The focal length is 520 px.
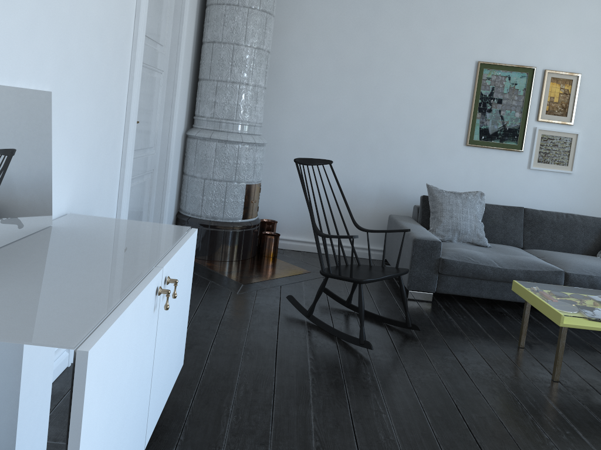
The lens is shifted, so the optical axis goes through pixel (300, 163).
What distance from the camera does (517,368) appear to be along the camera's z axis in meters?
2.94

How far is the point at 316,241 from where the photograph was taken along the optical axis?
3286mm

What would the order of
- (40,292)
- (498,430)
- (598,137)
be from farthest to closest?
(40,292) → (598,137) → (498,430)

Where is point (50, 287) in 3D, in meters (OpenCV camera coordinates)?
(-3.85, 1.92, 7.94)

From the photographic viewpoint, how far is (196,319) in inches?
122

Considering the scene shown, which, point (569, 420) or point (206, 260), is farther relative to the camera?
point (206, 260)

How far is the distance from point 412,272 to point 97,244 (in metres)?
6.41

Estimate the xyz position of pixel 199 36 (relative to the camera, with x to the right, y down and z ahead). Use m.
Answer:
(-0.90, -1.13, 4.60)

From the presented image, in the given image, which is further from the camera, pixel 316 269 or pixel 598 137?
pixel 598 137

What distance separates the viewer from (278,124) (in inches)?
195

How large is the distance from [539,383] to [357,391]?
107 centimetres

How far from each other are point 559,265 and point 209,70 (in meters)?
3.24

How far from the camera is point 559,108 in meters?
4.99

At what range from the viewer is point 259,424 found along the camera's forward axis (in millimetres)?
2100

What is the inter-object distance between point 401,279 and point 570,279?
1.53 m

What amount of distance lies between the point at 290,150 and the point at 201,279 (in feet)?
5.37

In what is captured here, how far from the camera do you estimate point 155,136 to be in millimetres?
3744

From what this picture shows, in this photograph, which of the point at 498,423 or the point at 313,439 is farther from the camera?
the point at 498,423

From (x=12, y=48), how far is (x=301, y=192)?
356cm

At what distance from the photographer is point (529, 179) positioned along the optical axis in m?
5.04

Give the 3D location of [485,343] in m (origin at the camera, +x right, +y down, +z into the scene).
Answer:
(1.17, 1.13, 3.26)

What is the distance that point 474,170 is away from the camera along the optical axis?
16.5 ft

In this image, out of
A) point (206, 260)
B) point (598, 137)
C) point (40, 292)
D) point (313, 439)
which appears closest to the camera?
point (313, 439)
